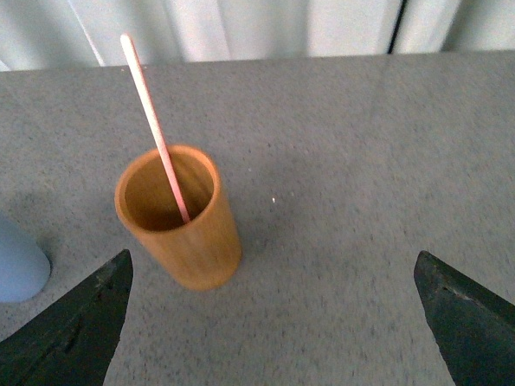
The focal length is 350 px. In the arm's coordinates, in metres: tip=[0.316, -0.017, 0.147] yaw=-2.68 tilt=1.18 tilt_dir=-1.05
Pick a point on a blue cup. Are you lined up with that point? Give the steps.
Blue cup: at (4, 265)
Spot straight below the gripper: (283, 379)
Gap right in the image ≈ -0.234 m
Gap up in the image ≈ 0.078 m
Image right, in the arm's axes = (cos(yaw), sin(yaw)) = (cos(-2.68), sin(-2.68)) = (-0.895, -0.445)
Image up, in the arm's axes = (-sin(yaw), cos(yaw)) = (0.445, -0.895)
Move = gap right × image right + gap up × image up = -0.234 × (-0.895, -0.445) + 0.078 × (0.445, -0.895) = (0.244, 0.034) m
New position = tip + move = (0.316, -0.017) + (0.244, 0.034) = (0.560, 0.017) m
Distance to move = √(0.244² + 0.034²) = 0.246 m
Lined up (within 0.02 m)? 0.246 ≥ 0.02, so no
